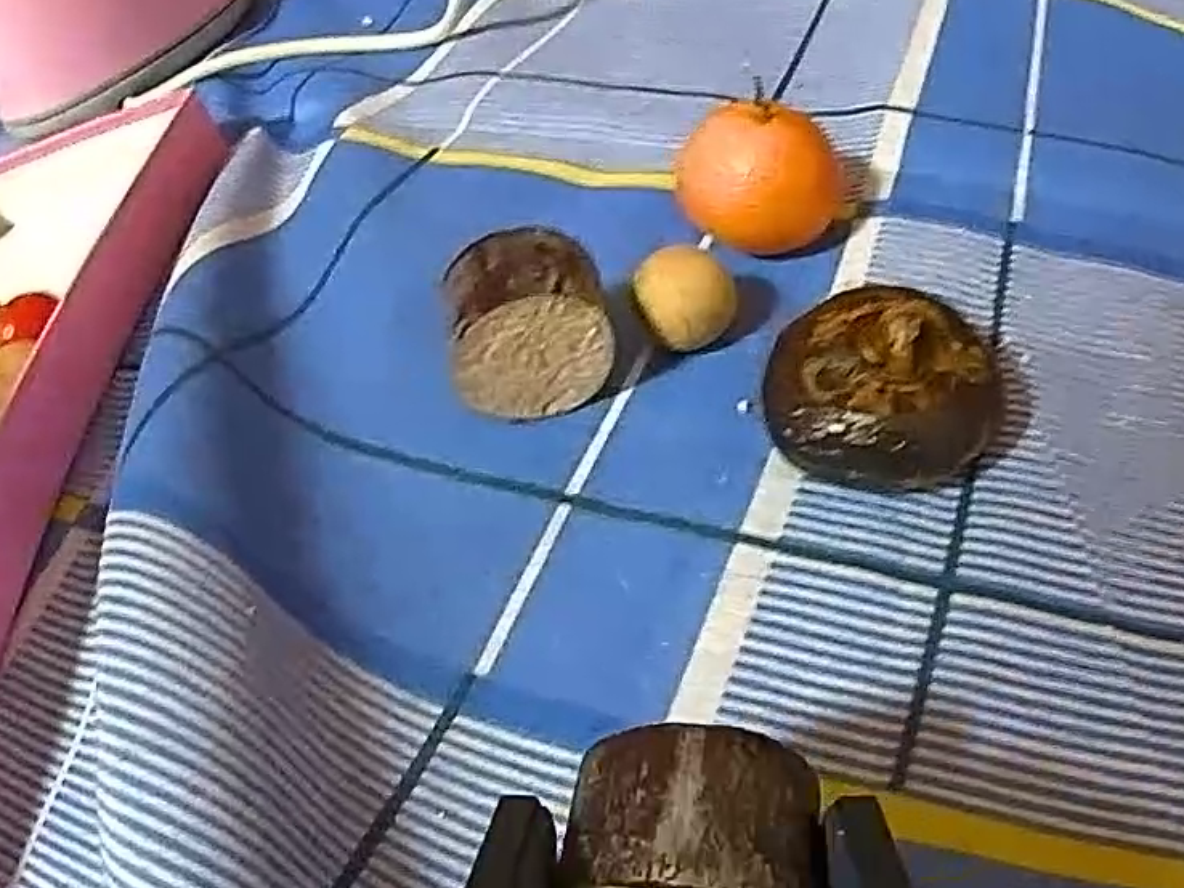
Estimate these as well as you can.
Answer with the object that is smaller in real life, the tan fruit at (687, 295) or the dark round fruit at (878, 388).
tan fruit
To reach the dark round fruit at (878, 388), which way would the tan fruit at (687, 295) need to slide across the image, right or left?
right
